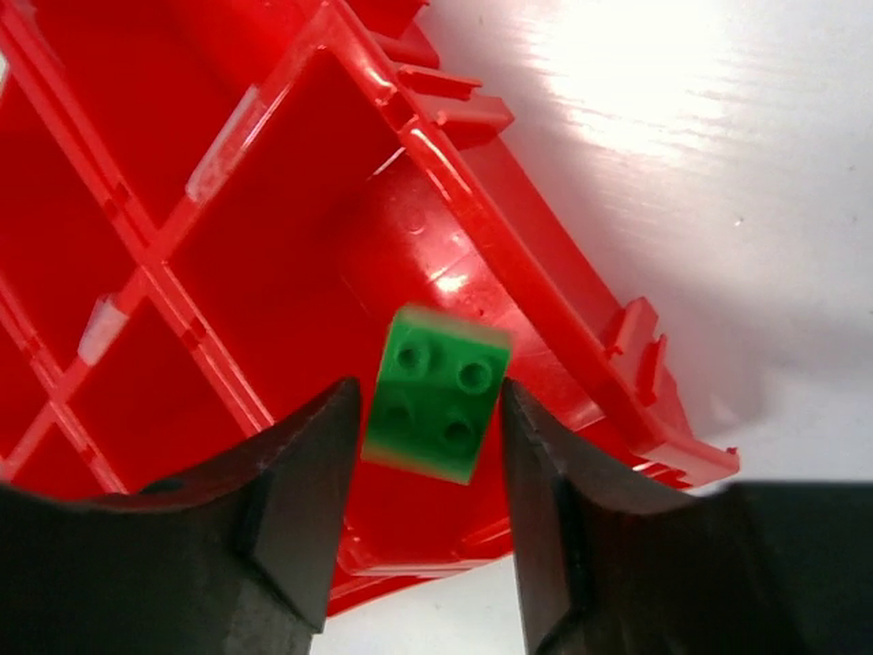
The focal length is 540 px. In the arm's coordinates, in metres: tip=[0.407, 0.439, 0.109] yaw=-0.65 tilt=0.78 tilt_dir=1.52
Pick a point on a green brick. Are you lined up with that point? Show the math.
Green brick: pixel (437, 390)
Going straight down, the gripper lands at: (427, 391)
Gap right in the image ~ 0.007 m
Gap up in the image ~ 0.004 m
Image right, in the arm's axes = (cos(yaw), sin(yaw)) = (cos(-0.65), sin(-0.65)) = (0.796, -0.605)
Image up, in the arm's axes = (-sin(yaw), cos(yaw)) = (0.605, 0.796)
Move = gap right * image right + gap up * image up = 0.007 * (0.796, -0.605) + 0.004 * (0.605, 0.796) = (0.008, -0.001) m
New position = tip + move = (0.407, 0.439) + (0.008, -0.001) = (0.415, 0.438) m
Distance to move = sqrt(0.008**2 + (-0.001)**2) = 0.008 m
Lined up (within 0.02 m)? 0.008 < 0.02, so yes
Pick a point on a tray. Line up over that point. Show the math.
Tray: pixel (206, 272)
Going straight down, the gripper lands at: (427, 391)
Gap right in the image ~ -0.099 m
Gap up in the image ~ 0.026 m
Image right, in the arm's axes = (cos(yaw), sin(yaw)) = (cos(-0.65), sin(-0.65)) = (0.796, -0.605)
Image up, in the arm's axes = (-sin(yaw), cos(yaw)) = (0.605, 0.796)
Move = gap right * image right + gap up * image up = -0.099 * (0.796, -0.605) + 0.026 * (0.605, 0.796) = (-0.063, 0.081) m
New position = tip + move = (0.407, 0.439) + (-0.063, 0.081) = (0.344, 0.520) m
Distance to move = sqrt((-0.063)**2 + 0.081**2) = 0.103 m
Already lined up (within 0.02 m)? 0.103 >= 0.02, so no
